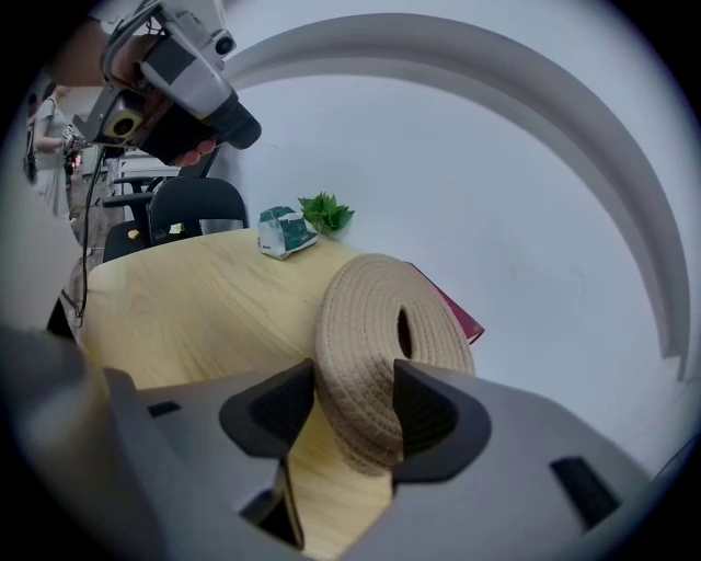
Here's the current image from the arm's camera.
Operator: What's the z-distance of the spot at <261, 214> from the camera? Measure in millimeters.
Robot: Approximately 316 millimetres.
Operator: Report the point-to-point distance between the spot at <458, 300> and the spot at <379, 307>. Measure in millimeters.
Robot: About 471 millimetres.
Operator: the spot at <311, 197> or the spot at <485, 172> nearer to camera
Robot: It's the spot at <485, 172>.
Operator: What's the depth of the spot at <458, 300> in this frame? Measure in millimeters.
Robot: The camera is 485 millimetres from the spot at <458, 300>.
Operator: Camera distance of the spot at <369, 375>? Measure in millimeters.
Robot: Somewhere near 99 millimetres.
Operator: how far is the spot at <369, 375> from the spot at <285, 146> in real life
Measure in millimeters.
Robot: They're about 814 millimetres apart.
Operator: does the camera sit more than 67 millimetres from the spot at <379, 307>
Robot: yes
